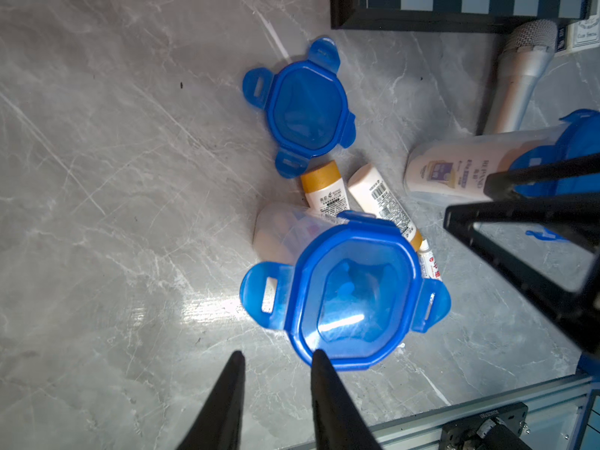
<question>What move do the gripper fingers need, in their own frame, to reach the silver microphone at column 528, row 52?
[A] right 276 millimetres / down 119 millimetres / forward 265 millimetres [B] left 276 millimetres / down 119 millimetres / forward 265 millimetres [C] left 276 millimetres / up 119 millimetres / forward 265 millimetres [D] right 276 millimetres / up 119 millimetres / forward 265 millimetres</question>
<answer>D</answer>
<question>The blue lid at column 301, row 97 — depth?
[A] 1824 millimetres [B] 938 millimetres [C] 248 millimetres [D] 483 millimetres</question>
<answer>C</answer>
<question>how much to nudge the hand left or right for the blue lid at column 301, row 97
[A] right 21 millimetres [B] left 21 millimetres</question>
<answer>A</answer>
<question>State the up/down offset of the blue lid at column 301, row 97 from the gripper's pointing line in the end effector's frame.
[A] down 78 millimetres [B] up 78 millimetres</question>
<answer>B</answer>
